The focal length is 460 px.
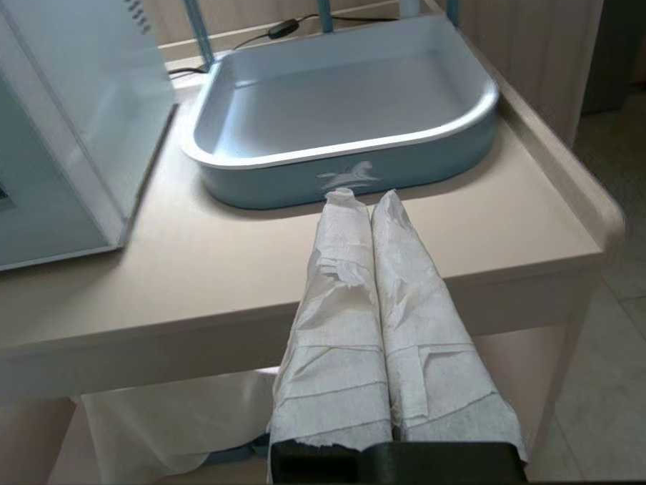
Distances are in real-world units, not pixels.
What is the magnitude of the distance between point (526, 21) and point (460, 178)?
653mm

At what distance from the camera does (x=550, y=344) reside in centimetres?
51.5

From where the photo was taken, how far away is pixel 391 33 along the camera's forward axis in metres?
0.695

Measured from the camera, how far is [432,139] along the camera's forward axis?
43.4 cm

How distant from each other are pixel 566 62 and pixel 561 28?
0.252 feet

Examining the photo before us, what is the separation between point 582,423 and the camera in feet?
3.707

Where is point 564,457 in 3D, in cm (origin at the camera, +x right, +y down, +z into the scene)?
(57.6, 51.3, 108.3)

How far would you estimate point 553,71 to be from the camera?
3.258ft

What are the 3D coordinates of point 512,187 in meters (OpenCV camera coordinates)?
(0.182, -0.053, 0.444)

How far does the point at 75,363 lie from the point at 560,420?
44.38 inches

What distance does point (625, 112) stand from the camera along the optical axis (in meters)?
2.051

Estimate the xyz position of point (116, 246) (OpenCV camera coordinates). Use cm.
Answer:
(-20.3, 0.4, 45.5)

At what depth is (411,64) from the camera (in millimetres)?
683

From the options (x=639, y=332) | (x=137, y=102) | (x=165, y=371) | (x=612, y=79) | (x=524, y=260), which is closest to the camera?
(x=524, y=260)

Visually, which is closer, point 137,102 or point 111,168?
point 111,168

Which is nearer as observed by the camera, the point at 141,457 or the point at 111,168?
the point at 111,168

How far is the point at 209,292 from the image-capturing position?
0.410 meters

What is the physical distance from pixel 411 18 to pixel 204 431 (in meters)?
0.700

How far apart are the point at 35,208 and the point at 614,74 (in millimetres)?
2344

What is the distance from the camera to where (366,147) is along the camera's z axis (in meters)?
0.438

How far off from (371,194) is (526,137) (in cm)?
17.2

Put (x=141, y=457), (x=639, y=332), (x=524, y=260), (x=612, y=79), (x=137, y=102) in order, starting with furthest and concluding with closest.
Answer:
(x=612, y=79) > (x=639, y=332) > (x=141, y=457) > (x=137, y=102) > (x=524, y=260)
